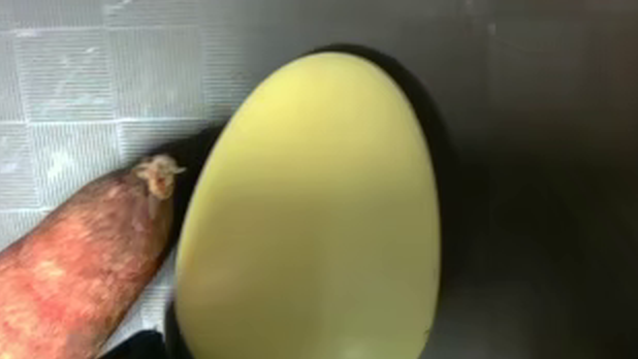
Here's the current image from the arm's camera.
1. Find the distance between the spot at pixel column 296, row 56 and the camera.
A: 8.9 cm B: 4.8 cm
A
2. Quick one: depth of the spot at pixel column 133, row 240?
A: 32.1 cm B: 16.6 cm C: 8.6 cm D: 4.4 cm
C
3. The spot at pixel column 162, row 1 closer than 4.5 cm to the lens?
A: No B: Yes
A
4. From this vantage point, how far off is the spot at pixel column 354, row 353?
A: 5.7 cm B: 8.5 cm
B
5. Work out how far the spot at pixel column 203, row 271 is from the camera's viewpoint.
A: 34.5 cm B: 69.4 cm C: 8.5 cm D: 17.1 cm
C
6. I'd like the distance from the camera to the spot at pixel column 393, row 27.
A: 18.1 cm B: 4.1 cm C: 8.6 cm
C
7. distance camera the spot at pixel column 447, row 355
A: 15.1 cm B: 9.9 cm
B
